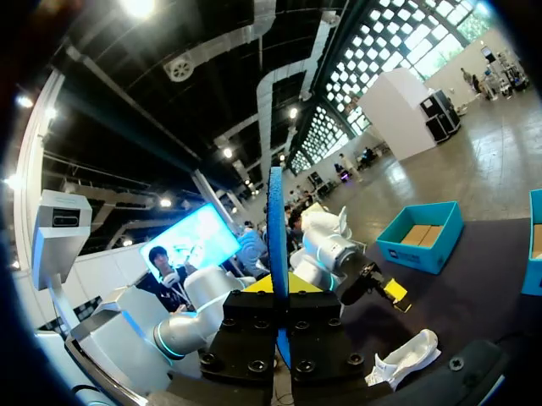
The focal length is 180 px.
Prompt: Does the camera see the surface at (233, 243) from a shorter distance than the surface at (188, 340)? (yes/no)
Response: No

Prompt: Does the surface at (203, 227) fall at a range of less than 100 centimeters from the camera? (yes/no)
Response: No

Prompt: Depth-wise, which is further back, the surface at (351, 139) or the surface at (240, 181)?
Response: surface at (240, 181)

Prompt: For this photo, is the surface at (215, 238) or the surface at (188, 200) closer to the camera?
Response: surface at (215, 238)

